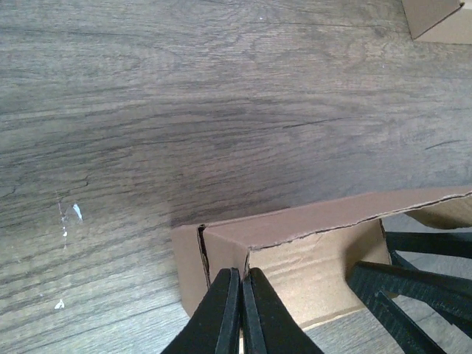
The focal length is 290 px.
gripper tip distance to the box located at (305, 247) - 6.5 cm
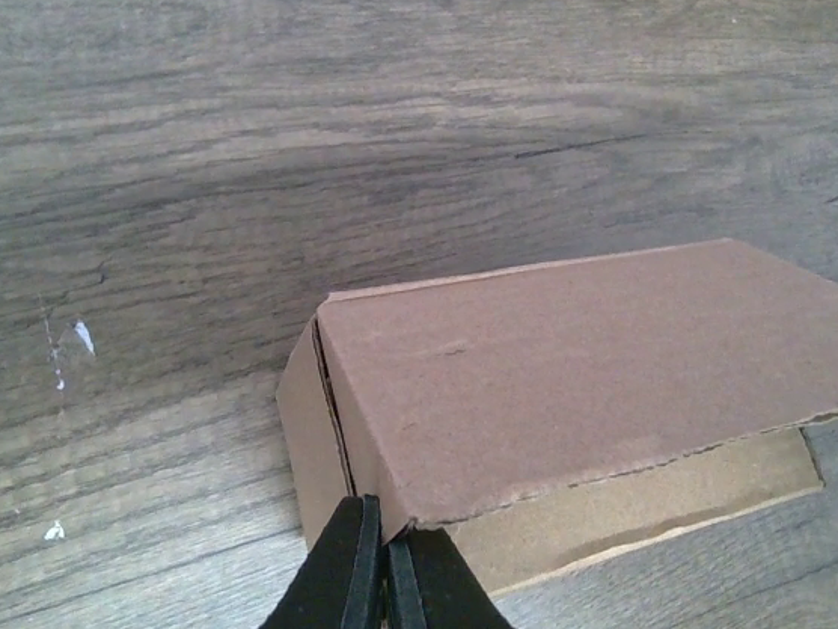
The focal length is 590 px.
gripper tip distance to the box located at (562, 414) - 3.4 cm
